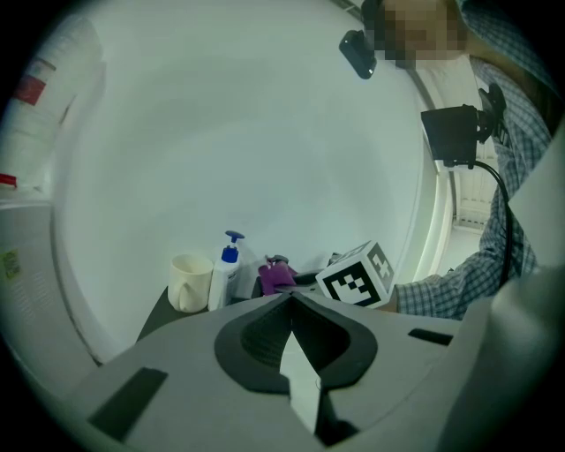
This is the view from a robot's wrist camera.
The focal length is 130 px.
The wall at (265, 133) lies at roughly 27.5 centimetres from the camera.
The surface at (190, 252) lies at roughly 26.2 centimetres from the camera.
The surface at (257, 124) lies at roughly 26.4 centimetres from the camera.
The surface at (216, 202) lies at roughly 26.8 centimetres from the camera.
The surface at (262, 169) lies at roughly 29.1 centimetres from the camera.
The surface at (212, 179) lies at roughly 25.5 centimetres from the camera.
